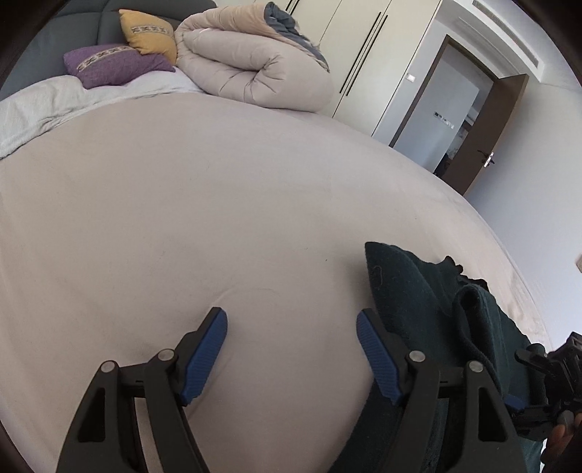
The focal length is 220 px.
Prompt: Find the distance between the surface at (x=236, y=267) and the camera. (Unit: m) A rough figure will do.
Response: 0.14 meters.

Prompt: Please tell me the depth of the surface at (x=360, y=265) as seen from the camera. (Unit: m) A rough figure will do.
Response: 0.19 meters.

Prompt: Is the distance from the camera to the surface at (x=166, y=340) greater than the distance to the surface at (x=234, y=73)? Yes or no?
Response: No.

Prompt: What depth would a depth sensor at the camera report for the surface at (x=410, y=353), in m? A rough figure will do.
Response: 0.07 meters.

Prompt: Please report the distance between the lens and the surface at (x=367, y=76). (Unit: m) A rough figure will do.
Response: 1.38 meters.

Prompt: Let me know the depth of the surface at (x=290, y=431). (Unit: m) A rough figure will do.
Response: 0.08 meters.

